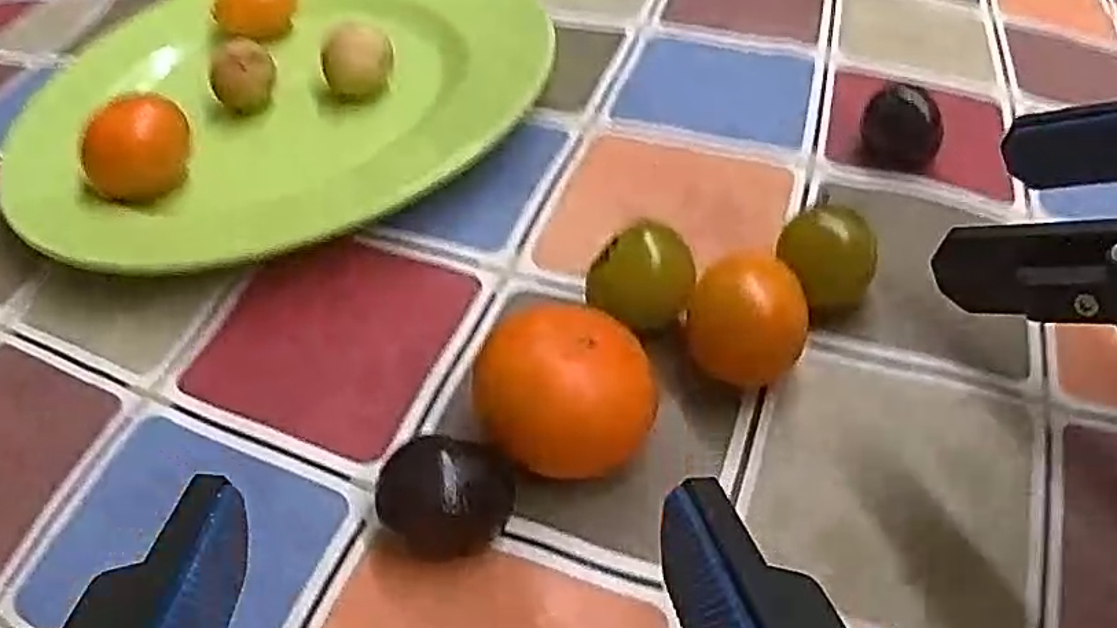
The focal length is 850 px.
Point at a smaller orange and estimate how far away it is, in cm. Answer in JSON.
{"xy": [138, 133], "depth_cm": 26.5}
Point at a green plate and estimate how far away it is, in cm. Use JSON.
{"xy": [283, 177], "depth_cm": 28.2}
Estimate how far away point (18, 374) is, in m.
0.24
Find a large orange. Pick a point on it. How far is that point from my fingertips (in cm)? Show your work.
Where the fingertips would meet: pixel (453, 498), depth ≈ 13.1 cm
Large orange: pixel (566, 395), depth ≈ 16.5 cm
Forward = object depth - fingertip depth = 16.5 - 13.1 = 3.4 cm
Right of the fingertips ≈ 2.2 cm
Down from the fingertips ≈ -1.2 cm
Total distance = √(forward² + right² + down²) = √(3.4² + 2.2² + (-1.2)²) = 4.2 cm
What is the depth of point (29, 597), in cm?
18.0
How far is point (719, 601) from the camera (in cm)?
9.3
